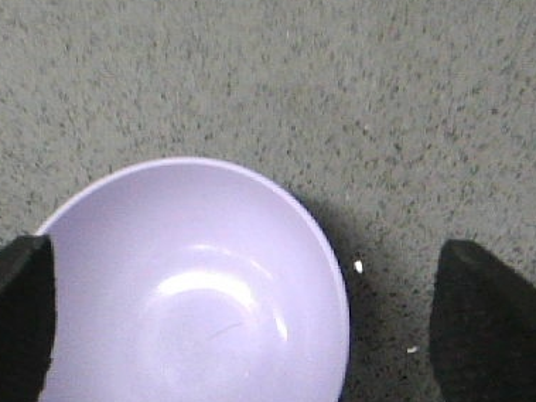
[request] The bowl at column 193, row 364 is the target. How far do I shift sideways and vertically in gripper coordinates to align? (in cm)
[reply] 2.1 centimeters to the left and 13.1 centimeters down.
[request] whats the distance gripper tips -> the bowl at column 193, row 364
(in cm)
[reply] 18.8 centimeters.
